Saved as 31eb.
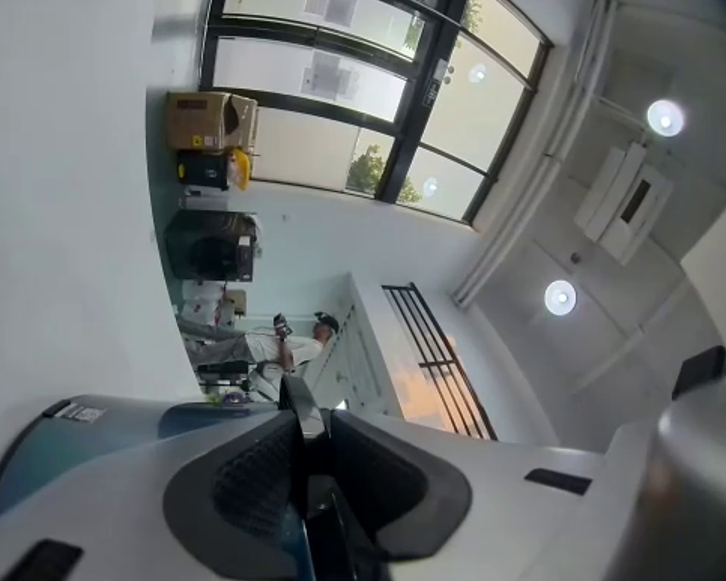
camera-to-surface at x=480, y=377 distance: 3.33 m.
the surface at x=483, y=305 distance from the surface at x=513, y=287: 0.88 m.
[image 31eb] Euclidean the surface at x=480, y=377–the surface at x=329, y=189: 3.56 m.
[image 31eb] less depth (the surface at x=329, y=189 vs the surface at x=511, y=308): The surface at x=329, y=189.
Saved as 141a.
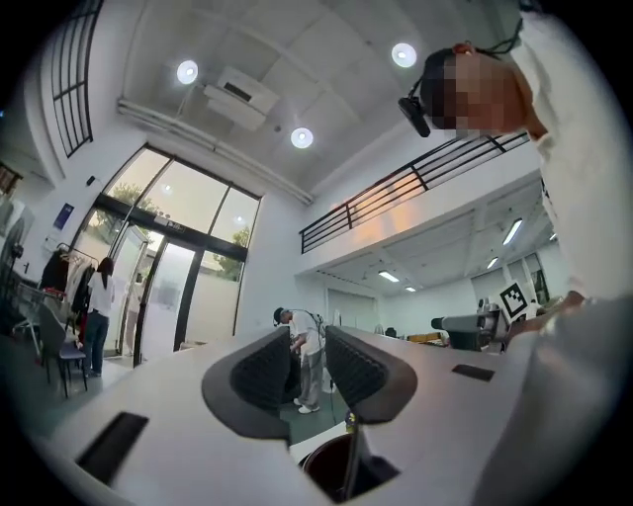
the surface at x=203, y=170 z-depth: 3.10 m.
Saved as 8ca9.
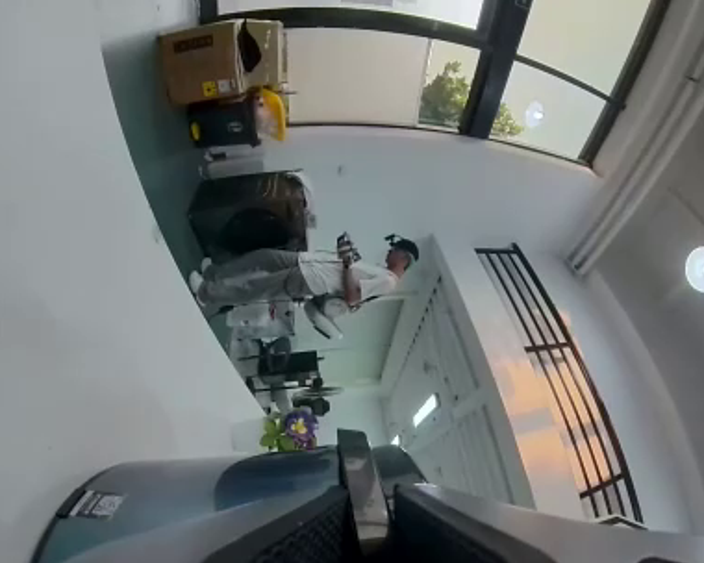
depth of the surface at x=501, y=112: 2.73 m.
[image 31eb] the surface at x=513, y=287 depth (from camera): 4.58 m.
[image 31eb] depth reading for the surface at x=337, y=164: 2.80 m.
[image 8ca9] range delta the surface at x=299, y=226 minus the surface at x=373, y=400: -4.35 m.
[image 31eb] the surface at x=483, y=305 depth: 4.45 m.
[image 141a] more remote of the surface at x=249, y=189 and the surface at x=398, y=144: The surface at x=249, y=189.
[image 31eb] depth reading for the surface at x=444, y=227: 3.70 m.
